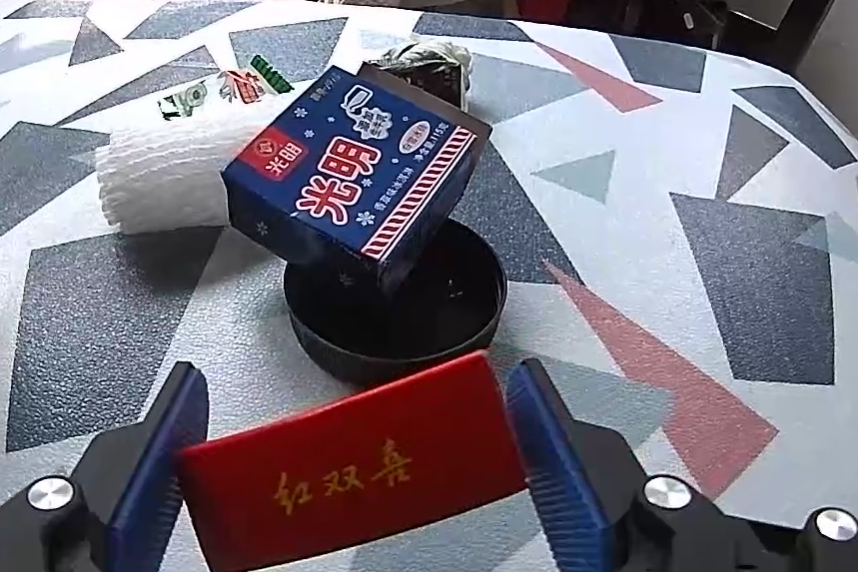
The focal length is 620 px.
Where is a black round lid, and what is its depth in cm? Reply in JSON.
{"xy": [400, 312], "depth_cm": 26.1}
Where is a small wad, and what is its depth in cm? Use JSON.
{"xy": [429, 58], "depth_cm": 38.7}
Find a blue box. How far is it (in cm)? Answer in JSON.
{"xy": [360, 173], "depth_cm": 25.1}
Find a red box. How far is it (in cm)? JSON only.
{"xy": [350, 492], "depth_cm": 8.9}
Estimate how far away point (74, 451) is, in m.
0.211
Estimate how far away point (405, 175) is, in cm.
25.2
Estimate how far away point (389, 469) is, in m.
0.088
